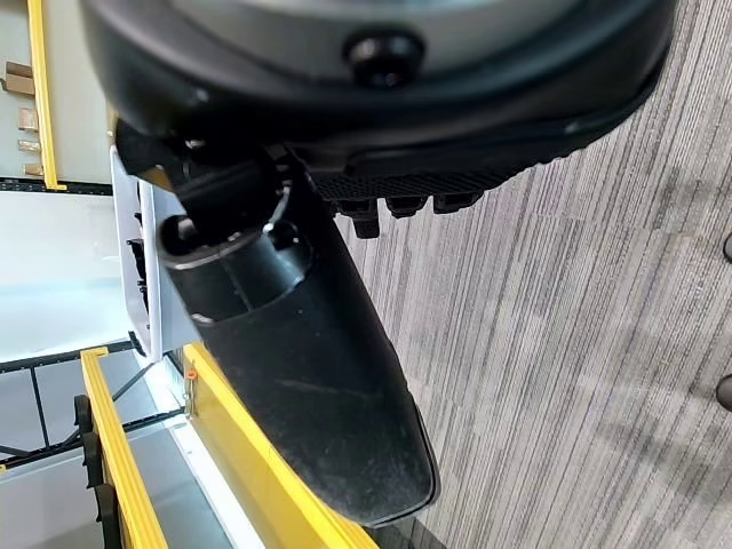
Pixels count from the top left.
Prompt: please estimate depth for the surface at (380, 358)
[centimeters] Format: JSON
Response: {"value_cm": 9}

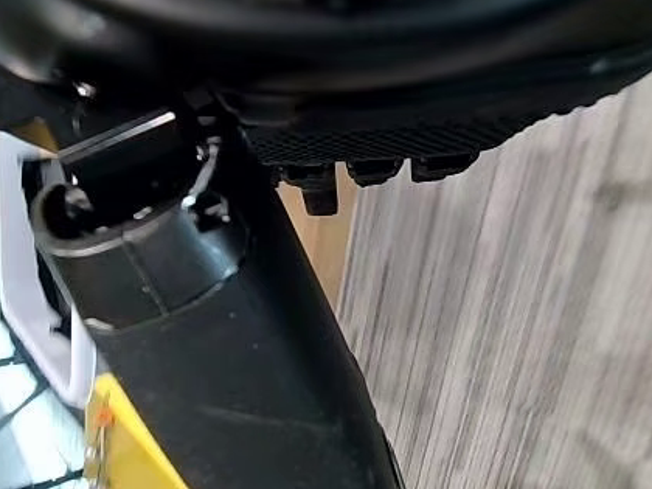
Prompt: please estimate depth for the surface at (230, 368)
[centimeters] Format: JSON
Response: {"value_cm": 7}

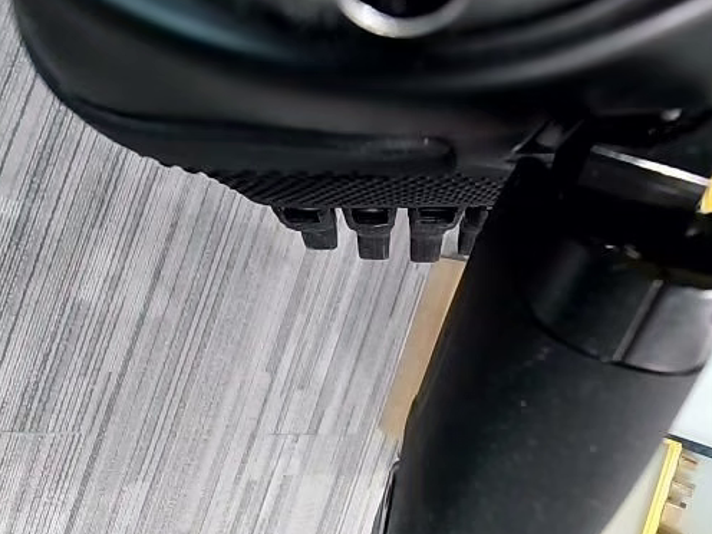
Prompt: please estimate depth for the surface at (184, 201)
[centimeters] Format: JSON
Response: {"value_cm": 70}

